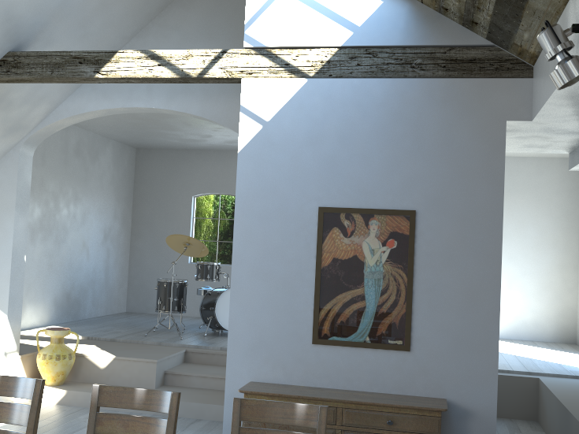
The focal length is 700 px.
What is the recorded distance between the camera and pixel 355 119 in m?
5.36

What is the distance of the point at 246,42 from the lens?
557cm

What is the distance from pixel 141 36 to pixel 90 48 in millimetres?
572

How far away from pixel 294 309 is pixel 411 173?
136cm

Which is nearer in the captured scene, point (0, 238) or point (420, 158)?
point (420, 158)

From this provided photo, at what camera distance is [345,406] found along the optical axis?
4921 millimetres

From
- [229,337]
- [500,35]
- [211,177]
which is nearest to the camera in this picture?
[500,35]

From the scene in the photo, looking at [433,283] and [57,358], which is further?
[57,358]

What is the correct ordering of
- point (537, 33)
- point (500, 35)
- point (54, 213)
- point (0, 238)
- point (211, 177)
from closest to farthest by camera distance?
1. point (537, 33)
2. point (500, 35)
3. point (0, 238)
4. point (54, 213)
5. point (211, 177)

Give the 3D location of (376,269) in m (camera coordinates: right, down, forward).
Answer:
(0.66, 0.40, 5.26)

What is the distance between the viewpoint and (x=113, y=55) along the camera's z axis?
5.81 meters

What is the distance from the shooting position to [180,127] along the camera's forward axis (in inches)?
401

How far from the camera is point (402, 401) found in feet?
16.2

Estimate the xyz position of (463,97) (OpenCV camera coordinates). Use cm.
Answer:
(130, -89, 521)

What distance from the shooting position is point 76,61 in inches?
231

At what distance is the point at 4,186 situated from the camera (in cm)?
734

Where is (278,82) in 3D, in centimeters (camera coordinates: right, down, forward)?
(-9, -106, 550)

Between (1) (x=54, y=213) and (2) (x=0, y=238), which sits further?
(1) (x=54, y=213)

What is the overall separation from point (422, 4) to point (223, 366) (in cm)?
492

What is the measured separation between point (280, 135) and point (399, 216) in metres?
1.12

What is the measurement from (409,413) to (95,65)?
12.2 feet

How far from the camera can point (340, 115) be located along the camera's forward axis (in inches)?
212

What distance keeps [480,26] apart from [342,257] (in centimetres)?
197
